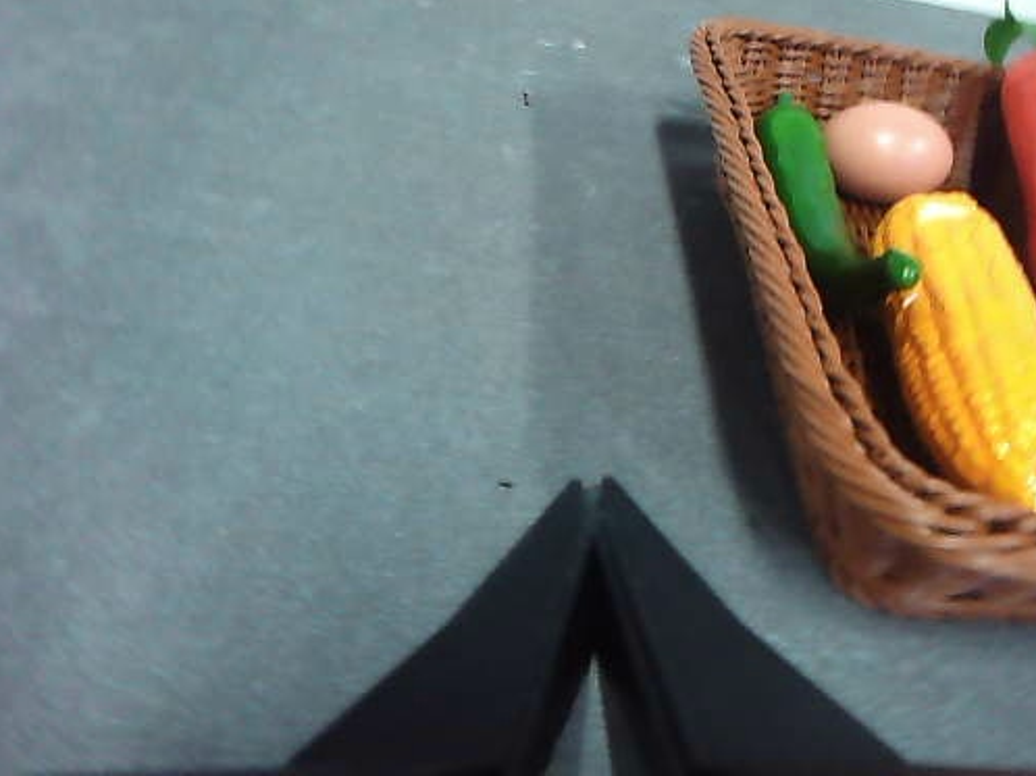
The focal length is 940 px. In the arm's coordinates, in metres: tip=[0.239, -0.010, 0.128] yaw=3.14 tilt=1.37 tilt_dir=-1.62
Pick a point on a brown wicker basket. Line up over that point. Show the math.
Brown wicker basket: at (891, 527)
Spot straight below the gripper: below the image
Offset right in the image ≈ 0.079 m
Offset up in the image ≈ 0.061 m
Image right, in the arm's axes = (cos(yaw), sin(yaw)) = (cos(3.14), sin(3.14)) = (-1.000, 0.002)
Image up, in the arm's axes = (-sin(yaw), cos(yaw)) = (-0.002, -1.000)
Move = offset right × image right + offset up × image up = 0.079 × (-1.000, 0.002) + 0.061 × (-0.002, -1.000) = (-0.079, -0.061) m
Goal = tip + move = (0.239, -0.010) + (-0.079, -0.061) = (0.160, -0.071) m
Distance to move = √((-0.079)² + (-0.061)²) = 0.100 m
Lined up to begin with (within 0.02 m)? 0.100 ≥ 0.02, so no
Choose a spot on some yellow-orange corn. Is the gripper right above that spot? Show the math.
Yellow-orange corn: at (978, 346)
Spot straight below the gripper: below the image
Offset right in the image ≈ 0.126 m
Offset up in the image ≈ 0.137 m
Image right, in the arm's axes = (cos(yaw), sin(yaw)) = (cos(3.14), sin(3.14)) = (-1.000, 0.002)
Image up, in the arm's axes = (-sin(yaw), cos(yaw)) = (-0.002, -1.000)
Move = offset right × image right + offset up × image up = 0.126 × (-1.000, 0.002) + 0.137 × (-0.002, -1.000) = (-0.126, -0.137) m
Goal = tip + move = (0.239, -0.010) + (-0.126, -0.137) = (0.113, -0.147) m
Distance to move = √((-0.126)² + (-0.137)²) = 0.186 m
Lined up (within 0.02 m)? 0.186 ≥ 0.02, so no
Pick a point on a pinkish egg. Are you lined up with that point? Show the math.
Pinkish egg: at (891, 152)
Spot straight below the gripper: below the image
Offset right in the image ≈ 0.146 m
Offset up in the image ≈ 0.293 m
Image right, in the arm's axes = (cos(yaw), sin(yaw)) = (cos(3.14), sin(3.14)) = (-1.000, 0.002)
Image up, in the arm's axes = (-sin(yaw), cos(yaw)) = (-0.002, -1.000)
Move = offset right × image right + offset up × image up = 0.146 × (-1.000, 0.002) + 0.293 × (-0.002, -1.000) = (-0.147, -0.293) m
Goal = tip + move = (0.239, -0.010) + (-0.147, -0.293) = (0.092, -0.303) m
Distance to move = √((-0.147)² + (-0.293)²) = 0.328 m
Lined up (within 0.02 m)? 0.328 ≥ 0.02, so no
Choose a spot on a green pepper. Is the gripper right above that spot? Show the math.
Green pepper: at (810, 190)
Spot straight below the gripper: below the image
Offset right in the image ≈ 0.099 m
Offset up in the image ≈ 0.244 m
Image right, in the arm's axes = (cos(yaw), sin(yaw)) = (cos(3.14), sin(3.14)) = (-1.000, 0.002)
Image up, in the arm's axes = (-sin(yaw), cos(yaw)) = (-0.002, -1.000)
Move = offset right × image right + offset up × image up = 0.099 × (-1.000, 0.002) + 0.244 × (-0.002, -1.000) = (-0.099, -0.244) m
Goal = tip + move = (0.239, -0.010) + (-0.099, -0.244) = (0.140, -0.254) m
Distance to move = √((-0.099)² + (-0.244)²) = 0.263 m
Lined up (within 0.02 m)? 0.263 ≥ 0.02, so no
